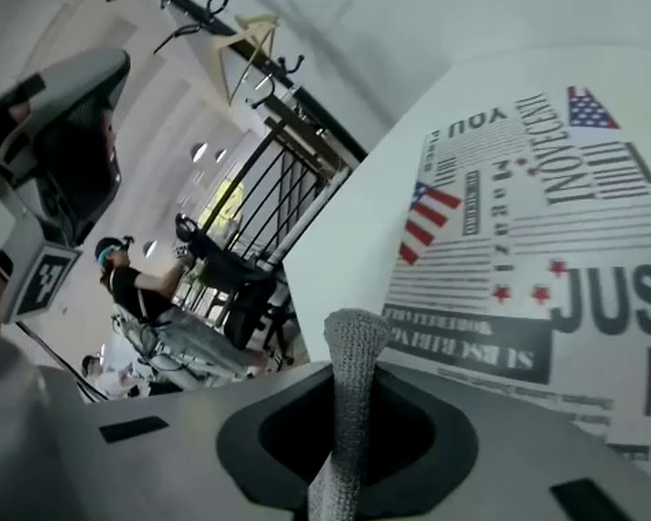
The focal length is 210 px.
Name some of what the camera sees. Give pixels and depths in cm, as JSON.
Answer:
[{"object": "grey knitted cloth", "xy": [350, 430], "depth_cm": 8.0}]

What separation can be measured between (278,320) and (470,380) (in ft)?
6.018

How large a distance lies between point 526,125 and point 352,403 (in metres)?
0.224

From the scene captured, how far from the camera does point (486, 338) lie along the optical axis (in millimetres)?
77

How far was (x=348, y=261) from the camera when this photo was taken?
0.251 meters

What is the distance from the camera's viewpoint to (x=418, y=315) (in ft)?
0.371

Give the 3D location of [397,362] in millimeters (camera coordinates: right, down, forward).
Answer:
(40, 59, 108)

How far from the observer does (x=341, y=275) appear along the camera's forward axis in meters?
0.248

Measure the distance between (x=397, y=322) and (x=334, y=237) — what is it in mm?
204

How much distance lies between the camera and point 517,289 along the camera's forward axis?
7.5 centimetres

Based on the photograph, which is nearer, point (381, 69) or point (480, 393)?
point (480, 393)

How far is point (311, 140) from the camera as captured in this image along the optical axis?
2.353 m

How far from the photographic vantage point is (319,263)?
0.304 m

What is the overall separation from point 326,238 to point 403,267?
19.8 cm

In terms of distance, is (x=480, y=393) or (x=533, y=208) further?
(x=533, y=208)

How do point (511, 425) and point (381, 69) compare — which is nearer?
point (511, 425)

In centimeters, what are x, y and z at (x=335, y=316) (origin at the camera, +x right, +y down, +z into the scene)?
(0.5, 2.7, 9.7)

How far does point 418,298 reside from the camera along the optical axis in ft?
0.391
